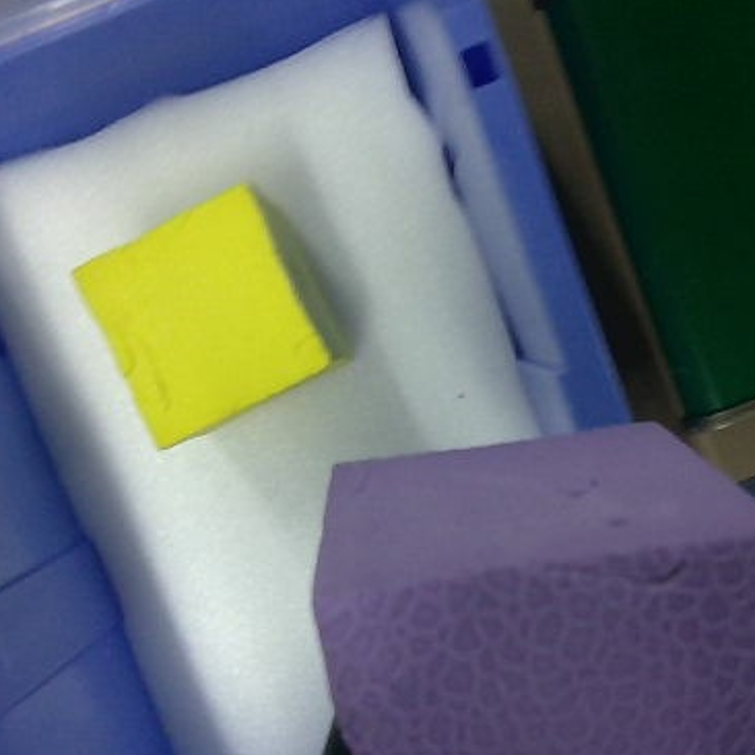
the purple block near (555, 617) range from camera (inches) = 4.5
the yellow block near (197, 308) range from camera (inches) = 11.3
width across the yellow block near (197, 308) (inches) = 2.3
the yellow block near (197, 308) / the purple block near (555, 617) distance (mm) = 204
